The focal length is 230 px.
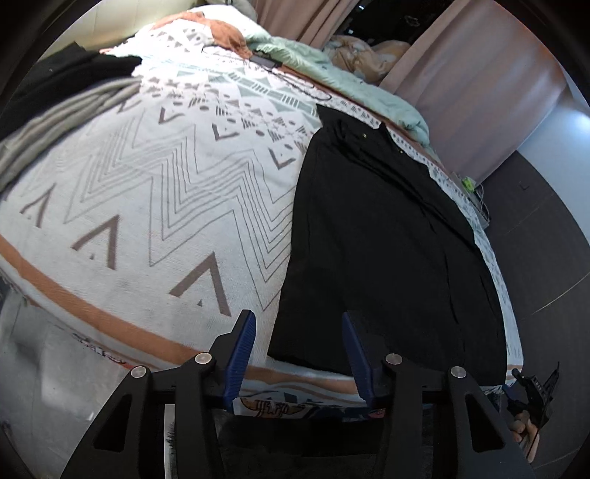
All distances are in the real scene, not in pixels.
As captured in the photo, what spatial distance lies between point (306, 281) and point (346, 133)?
0.36 metres

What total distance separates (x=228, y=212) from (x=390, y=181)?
33.4 cm

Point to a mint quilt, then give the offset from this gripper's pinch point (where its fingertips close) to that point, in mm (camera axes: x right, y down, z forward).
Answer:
[332, 70], offset (209, -1105, 863)

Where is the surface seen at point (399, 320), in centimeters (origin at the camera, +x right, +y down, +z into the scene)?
(9.7, 6.5, 19.3)

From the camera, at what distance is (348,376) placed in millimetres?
137

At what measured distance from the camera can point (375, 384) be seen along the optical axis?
6.2 cm

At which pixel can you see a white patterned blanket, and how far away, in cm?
(155, 192), 14.9 cm

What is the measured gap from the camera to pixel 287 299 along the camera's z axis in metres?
0.15

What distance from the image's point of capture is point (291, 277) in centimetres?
16.3

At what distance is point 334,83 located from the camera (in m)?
0.82

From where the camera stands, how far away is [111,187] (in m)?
0.13

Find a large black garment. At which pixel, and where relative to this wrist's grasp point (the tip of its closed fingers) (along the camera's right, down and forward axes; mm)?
(383, 235), offset (105, -55, 128)

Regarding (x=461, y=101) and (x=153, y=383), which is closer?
(x=153, y=383)

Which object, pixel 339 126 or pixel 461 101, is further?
pixel 461 101

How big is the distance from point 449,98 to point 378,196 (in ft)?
5.33

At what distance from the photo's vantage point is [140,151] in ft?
0.53

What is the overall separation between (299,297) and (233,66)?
654 mm

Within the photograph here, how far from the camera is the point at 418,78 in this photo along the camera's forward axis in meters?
1.01

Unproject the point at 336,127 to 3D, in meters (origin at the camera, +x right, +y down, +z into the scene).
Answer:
(0.078, -0.248, 0.393)

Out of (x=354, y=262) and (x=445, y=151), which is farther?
(x=445, y=151)
